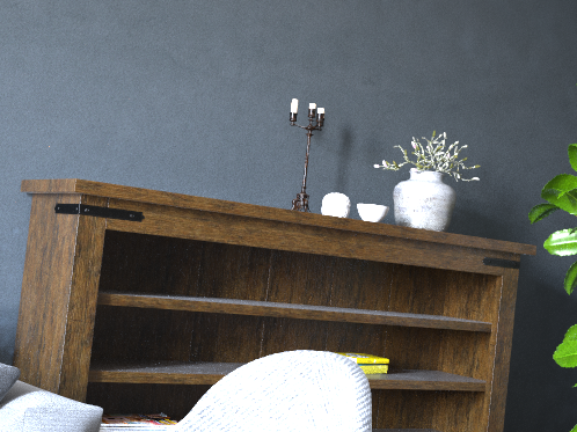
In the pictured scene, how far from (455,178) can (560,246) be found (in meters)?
0.59

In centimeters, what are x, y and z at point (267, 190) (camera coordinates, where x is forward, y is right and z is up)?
(387, -8, 10)

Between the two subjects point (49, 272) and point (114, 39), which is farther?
point (114, 39)

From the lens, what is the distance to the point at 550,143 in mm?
4729

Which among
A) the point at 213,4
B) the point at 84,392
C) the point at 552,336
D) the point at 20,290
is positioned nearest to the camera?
the point at 84,392

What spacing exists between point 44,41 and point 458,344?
2036 mm

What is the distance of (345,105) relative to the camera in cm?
407

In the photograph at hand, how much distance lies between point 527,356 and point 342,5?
1830mm

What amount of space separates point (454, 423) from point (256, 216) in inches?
57.4

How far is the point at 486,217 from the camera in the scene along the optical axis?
14.8 ft

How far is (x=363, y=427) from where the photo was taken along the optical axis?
1963 millimetres

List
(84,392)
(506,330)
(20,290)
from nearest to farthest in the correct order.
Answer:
(84,392)
(20,290)
(506,330)

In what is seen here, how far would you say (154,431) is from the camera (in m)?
3.19

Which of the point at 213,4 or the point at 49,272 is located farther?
the point at 213,4

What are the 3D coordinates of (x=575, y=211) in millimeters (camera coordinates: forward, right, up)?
(4041, 1141, 18)

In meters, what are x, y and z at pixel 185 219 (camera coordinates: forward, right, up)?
(3.21, -0.32, -0.01)

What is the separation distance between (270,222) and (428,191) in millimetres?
762

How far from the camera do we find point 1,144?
3316mm

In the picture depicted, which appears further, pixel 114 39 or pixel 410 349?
pixel 410 349

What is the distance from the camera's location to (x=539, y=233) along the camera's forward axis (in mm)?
4699

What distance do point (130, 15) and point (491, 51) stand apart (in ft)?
5.66

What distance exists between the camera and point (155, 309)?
358 centimetres

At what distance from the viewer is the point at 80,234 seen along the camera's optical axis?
302 cm
